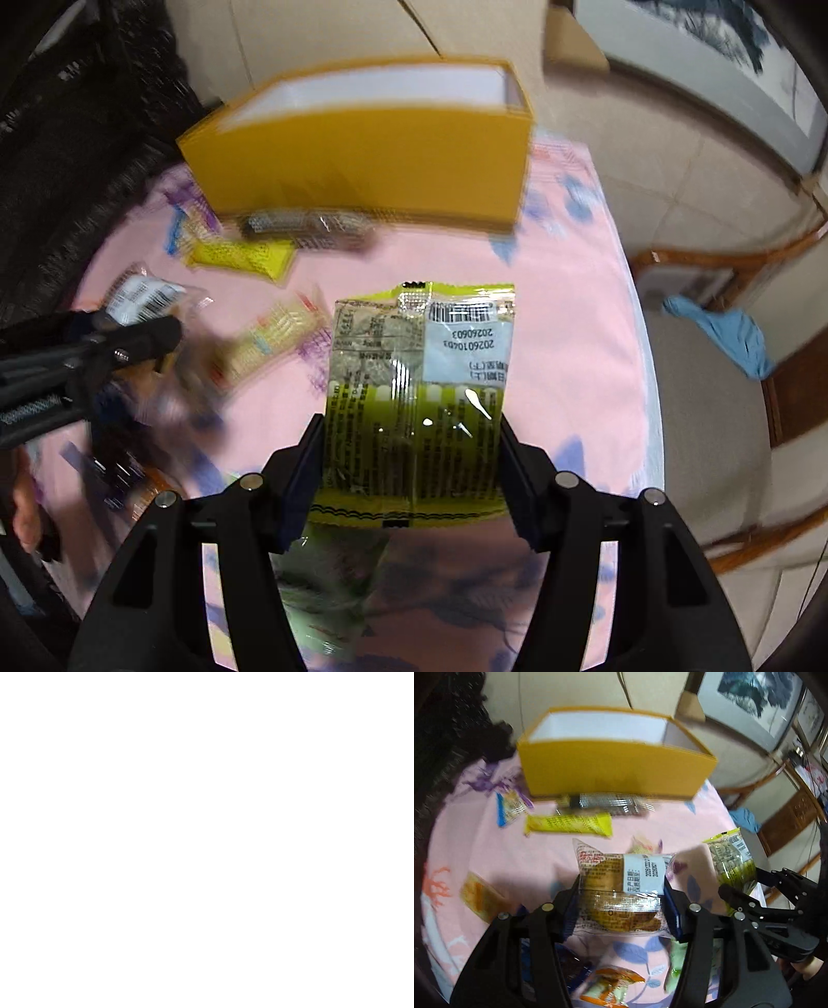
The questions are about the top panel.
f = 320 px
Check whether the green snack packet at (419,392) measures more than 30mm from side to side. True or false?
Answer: true
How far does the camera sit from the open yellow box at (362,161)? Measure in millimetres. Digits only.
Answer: 219
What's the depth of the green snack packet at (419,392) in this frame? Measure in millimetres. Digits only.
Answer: 101
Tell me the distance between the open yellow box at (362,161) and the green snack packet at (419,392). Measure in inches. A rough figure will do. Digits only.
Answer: 8
